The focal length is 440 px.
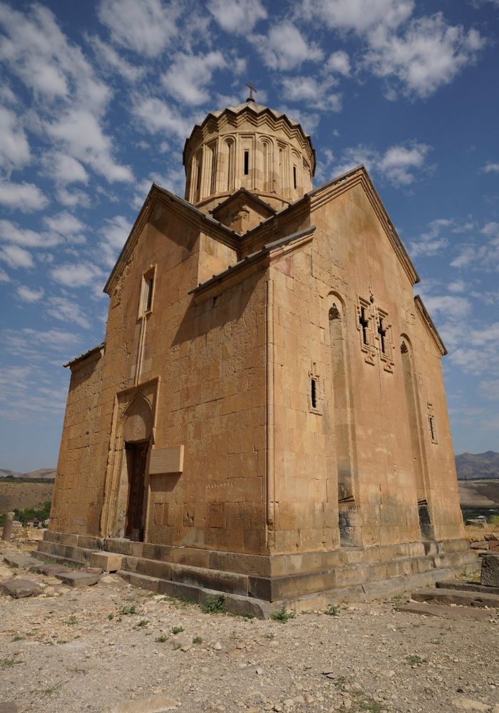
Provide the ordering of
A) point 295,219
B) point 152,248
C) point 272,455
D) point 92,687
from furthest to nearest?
point 152,248 → point 295,219 → point 272,455 → point 92,687

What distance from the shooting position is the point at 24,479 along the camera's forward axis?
77125 millimetres

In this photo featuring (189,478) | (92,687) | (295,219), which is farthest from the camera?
(295,219)

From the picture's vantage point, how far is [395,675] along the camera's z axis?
331cm

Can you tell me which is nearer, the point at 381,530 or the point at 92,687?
the point at 92,687

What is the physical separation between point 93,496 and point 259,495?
548 cm

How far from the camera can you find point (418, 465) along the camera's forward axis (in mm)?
9633

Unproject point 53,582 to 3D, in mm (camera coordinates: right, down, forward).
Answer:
(-3204, 3706, 7160)

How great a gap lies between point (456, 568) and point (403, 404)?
3390 millimetres

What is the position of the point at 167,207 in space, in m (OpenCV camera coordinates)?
(-1.86, -3.36, 9.89)

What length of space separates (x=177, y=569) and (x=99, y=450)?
4.31 m

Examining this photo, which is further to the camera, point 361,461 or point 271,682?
point 361,461

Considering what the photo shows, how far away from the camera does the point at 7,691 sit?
3168 mm

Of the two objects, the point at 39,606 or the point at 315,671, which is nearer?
the point at 315,671

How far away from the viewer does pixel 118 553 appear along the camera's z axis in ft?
26.3

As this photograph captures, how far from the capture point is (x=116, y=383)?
9.92m

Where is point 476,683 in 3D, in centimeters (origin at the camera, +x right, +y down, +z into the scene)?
(165, 237, 318)

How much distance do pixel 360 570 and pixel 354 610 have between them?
93 centimetres

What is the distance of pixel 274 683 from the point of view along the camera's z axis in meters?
3.23

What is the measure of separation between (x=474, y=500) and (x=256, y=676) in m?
68.0

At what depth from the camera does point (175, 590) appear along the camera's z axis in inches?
239

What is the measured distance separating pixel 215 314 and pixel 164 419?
7.11ft

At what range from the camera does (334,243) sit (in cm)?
848
